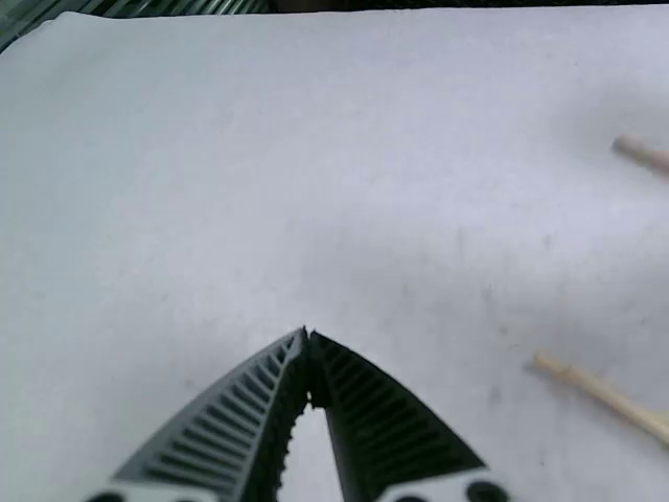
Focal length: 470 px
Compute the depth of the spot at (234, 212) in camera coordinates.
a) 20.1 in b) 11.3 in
b
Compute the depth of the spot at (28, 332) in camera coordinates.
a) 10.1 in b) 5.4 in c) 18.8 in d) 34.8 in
a
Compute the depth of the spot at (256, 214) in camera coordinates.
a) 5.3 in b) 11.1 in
b
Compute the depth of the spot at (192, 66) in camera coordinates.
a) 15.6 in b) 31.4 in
a
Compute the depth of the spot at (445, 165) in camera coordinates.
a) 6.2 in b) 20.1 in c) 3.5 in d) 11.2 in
d
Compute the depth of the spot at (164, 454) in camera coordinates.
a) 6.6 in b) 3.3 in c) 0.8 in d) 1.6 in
b
